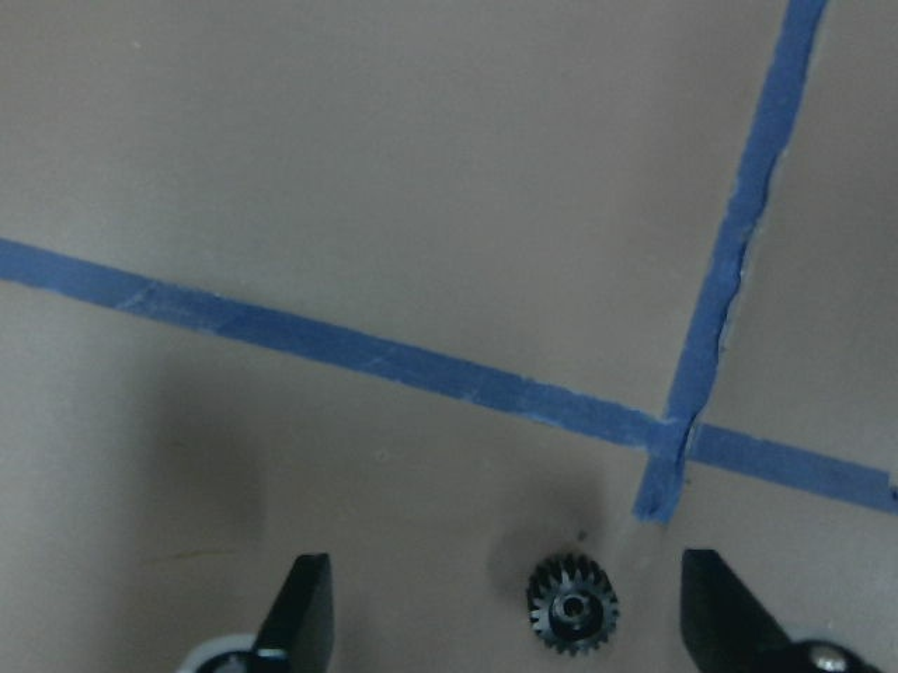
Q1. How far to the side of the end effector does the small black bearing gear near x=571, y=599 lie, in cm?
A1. 1.7 right

